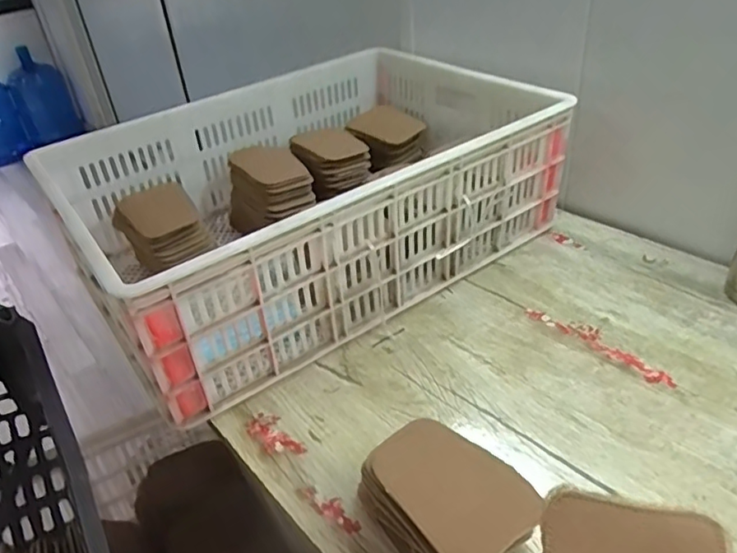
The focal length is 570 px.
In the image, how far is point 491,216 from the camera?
0.753 metres

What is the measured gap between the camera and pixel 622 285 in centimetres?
73.8

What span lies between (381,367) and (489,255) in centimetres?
25.0

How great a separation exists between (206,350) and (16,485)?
1.321 feet

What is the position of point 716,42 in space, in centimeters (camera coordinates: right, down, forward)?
(47.5, -32.1, 81.6)

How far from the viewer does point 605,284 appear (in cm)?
74.2

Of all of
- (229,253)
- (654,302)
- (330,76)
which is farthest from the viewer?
(330,76)

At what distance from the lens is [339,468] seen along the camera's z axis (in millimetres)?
536

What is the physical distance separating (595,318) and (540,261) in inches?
5.20

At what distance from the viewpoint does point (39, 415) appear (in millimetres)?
775

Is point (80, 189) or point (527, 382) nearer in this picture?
point (527, 382)

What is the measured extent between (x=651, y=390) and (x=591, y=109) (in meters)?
0.442

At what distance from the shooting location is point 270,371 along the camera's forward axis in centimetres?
62.9

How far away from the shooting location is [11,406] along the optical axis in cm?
74.5

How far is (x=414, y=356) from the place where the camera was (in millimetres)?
656

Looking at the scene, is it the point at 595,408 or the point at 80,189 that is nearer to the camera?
the point at 595,408

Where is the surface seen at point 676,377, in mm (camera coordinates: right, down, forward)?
(315, 103, 609)

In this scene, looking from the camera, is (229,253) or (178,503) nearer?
(229,253)

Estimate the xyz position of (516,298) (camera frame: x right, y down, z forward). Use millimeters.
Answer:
(187, 28, 737)

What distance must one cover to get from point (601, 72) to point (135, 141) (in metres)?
0.684

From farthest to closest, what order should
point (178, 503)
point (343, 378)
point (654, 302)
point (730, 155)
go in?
point (730, 155) → point (178, 503) → point (654, 302) → point (343, 378)

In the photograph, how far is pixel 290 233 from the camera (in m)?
0.547

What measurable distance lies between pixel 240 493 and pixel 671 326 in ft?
1.920
